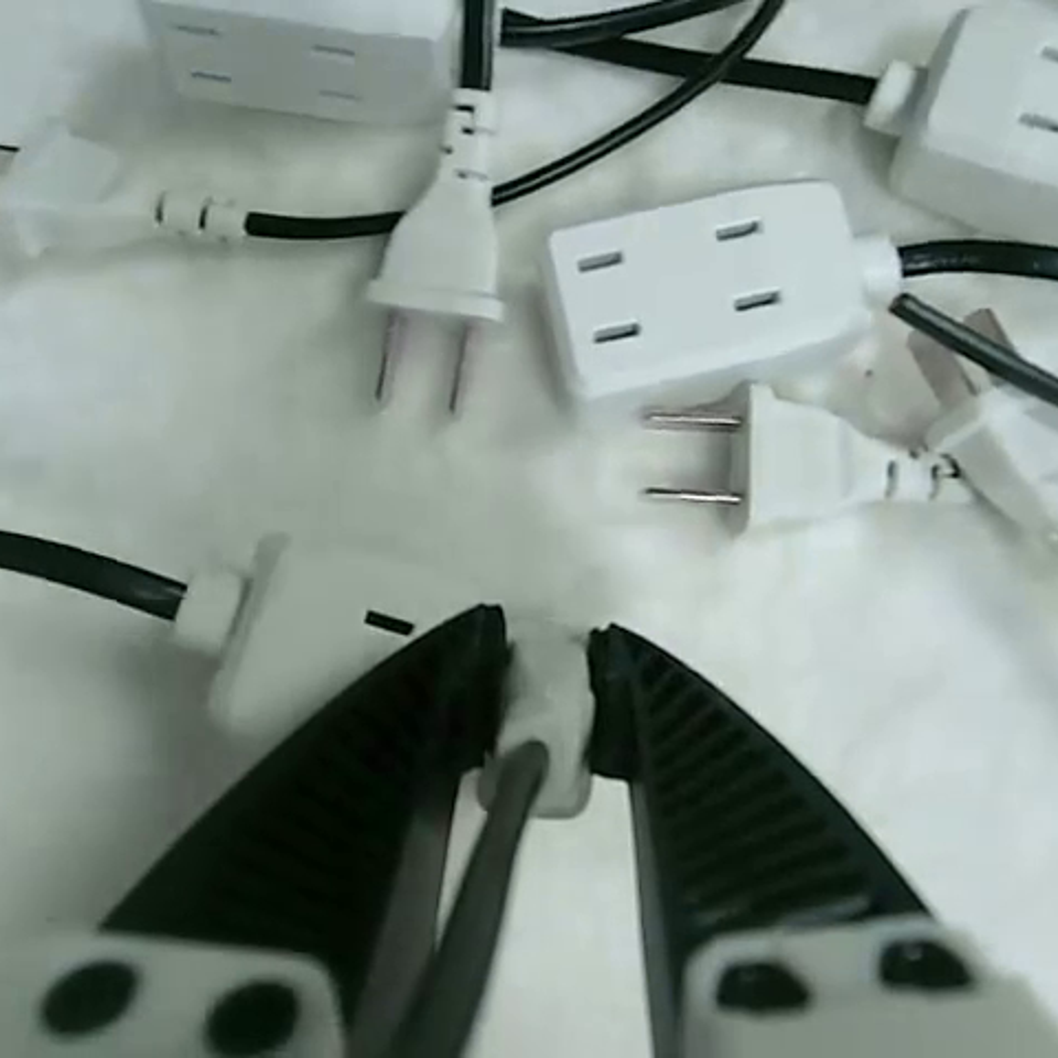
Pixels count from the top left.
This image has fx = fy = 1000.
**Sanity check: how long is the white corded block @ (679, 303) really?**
4.9cm

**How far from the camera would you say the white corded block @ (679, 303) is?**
13.5cm

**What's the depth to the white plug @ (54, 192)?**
15.1cm

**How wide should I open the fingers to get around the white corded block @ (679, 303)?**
2.5cm

